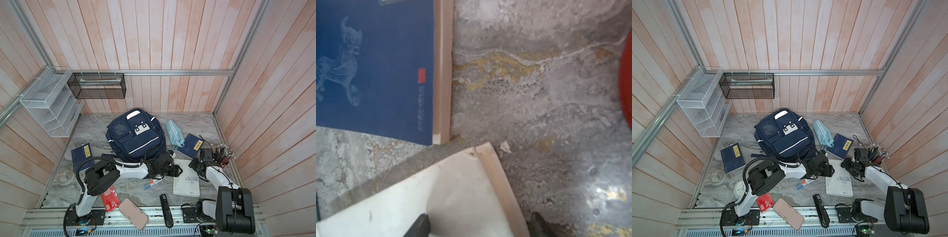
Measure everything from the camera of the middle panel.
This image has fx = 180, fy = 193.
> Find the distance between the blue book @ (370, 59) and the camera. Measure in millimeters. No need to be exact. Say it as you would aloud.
one hundred twelve millimetres
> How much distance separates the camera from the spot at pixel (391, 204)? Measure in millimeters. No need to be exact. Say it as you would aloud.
one hundred seven millimetres
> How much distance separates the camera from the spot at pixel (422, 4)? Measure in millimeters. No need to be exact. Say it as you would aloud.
ninety-two millimetres
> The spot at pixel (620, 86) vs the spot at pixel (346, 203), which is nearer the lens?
the spot at pixel (620, 86)
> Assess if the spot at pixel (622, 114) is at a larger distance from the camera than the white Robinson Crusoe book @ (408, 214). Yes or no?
no
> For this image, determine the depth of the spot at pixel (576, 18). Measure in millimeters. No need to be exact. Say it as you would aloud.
eighty-two millimetres
